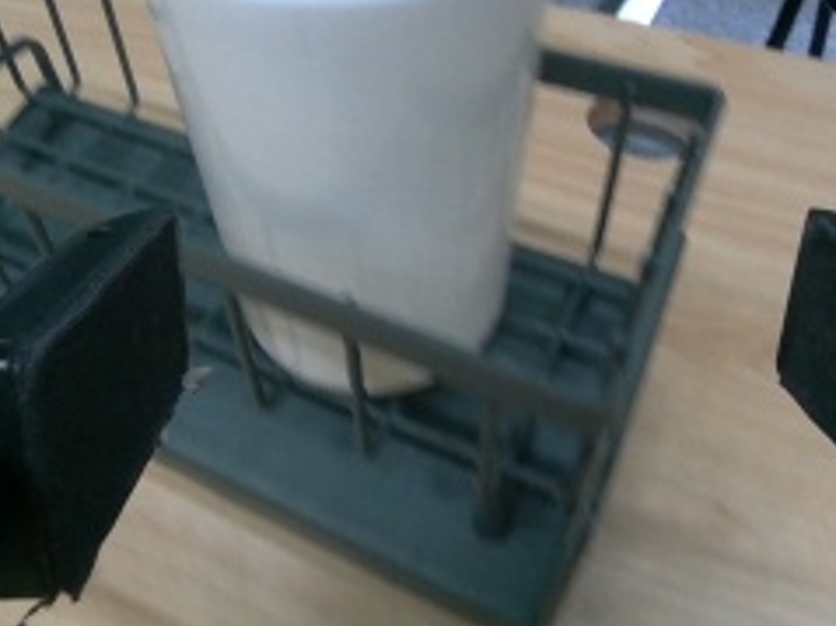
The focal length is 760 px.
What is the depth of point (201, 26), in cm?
11.2
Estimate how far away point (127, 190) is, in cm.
24.0
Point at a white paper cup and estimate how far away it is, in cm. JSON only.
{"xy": [358, 75], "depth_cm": 11.2}
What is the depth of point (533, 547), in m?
0.178
